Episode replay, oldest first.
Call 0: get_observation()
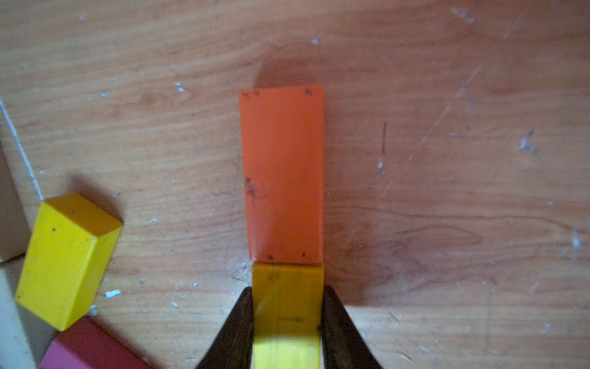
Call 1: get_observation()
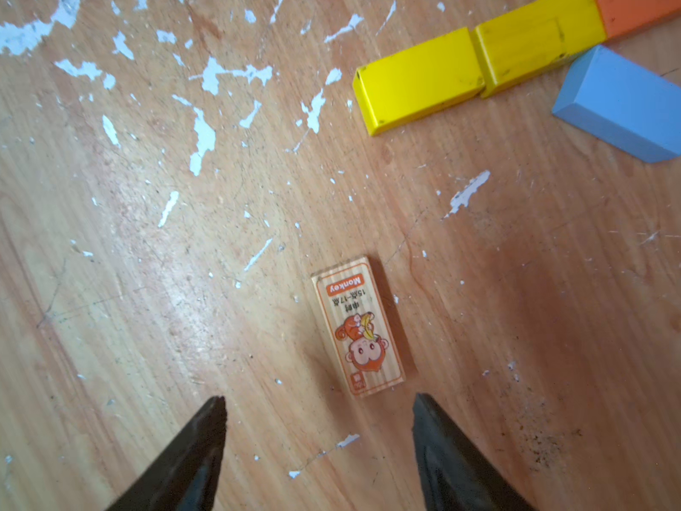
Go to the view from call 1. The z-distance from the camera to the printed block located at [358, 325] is 14.7 centimeters.
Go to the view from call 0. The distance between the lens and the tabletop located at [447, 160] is 8.1 centimeters.
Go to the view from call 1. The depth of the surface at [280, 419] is 15.6 centimeters.
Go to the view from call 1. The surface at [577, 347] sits 17.0 centimeters from the camera.
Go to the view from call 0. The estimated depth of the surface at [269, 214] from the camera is 7.6 centimeters.
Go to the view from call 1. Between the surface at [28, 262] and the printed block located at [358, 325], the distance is 17.5 centimeters.
